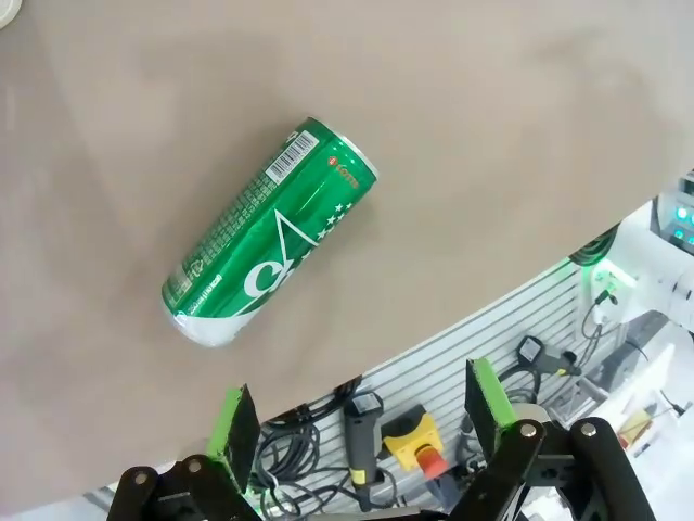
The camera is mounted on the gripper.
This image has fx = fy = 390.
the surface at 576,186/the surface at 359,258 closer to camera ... surface at 359,258
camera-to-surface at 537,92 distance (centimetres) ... 29.3
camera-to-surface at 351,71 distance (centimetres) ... 22.0
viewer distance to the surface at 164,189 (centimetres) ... 20.0
